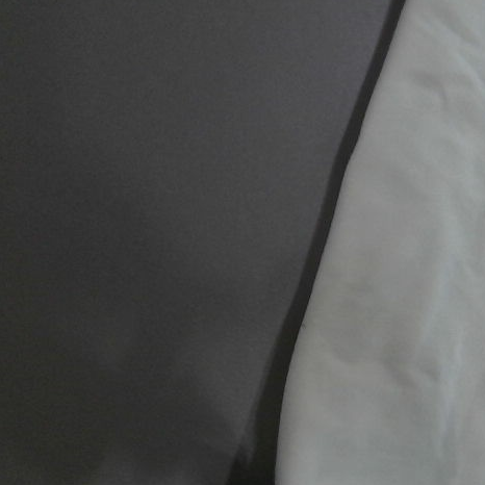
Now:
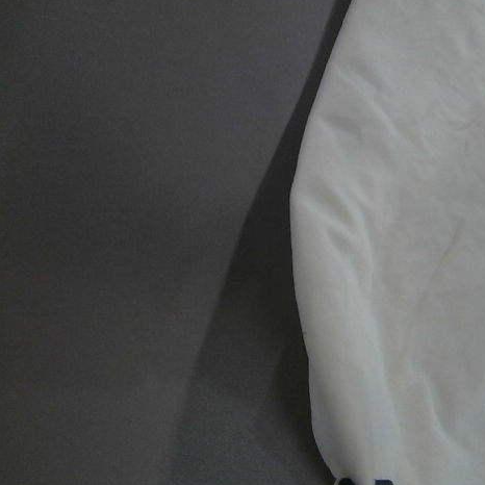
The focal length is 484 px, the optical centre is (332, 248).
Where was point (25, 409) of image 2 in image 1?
[46, 435]
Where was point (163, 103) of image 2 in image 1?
[213, 52]
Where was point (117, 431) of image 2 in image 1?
[160, 461]
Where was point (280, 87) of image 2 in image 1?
[350, 36]
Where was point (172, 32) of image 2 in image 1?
out of view
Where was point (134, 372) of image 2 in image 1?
[181, 385]
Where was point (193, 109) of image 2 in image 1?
[247, 60]
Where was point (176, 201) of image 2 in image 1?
[229, 172]
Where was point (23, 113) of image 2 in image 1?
[42, 61]
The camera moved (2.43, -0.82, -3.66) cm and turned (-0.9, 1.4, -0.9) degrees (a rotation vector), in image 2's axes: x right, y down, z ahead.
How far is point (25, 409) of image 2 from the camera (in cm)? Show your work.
Same point in image 1: (46, 435)
Lens distortion: small
With the camera's turn undone = (46, 435) rotated by (0.9, -1.4, 0.9) degrees = (29, 424)
Parallax in y = 424 - 409 = 15 px
Pixels from centre = 424 - 248 = 176 px
Depth = (focal length * move down - pixels from centre * move ahead) / parallax = (484 * (-0.82) - 176 * (-3.66)) / 15 = (-396.88 - (-644.16)) / 15 = 247.28 / 15 = 16.5 cm
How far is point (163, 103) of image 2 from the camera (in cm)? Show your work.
Same point in image 1: (213, 52)
Lens distortion: small
With the camera's turn undone = (213, 52) rotated by (0.9, -1.4, 0.9) degrees = (203, 40)
Parallax in y = 40 - 103 = -63 px
Pixels from centre = 40 - 248 = -208 px
Depth = (focal length * move down - pixels from centre * move ahead) / parallax = (484 * (-0.82) - (-208) * (-3.66)) / (-63) = (-396.88 - 761.28) / (-63) = -1158.16 / (-63) = 18.4 cm
